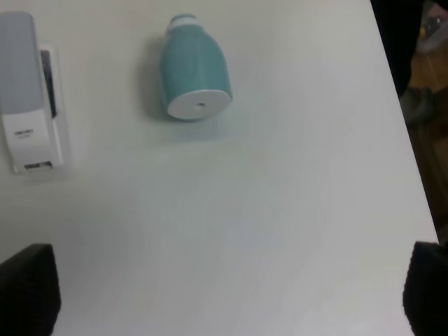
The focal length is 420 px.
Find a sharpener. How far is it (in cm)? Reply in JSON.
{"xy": [192, 70], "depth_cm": 35.0}
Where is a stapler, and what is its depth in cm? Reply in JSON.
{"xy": [28, 92], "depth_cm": 35.5}
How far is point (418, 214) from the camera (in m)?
0.424
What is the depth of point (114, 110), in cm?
42.9
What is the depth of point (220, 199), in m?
0.412
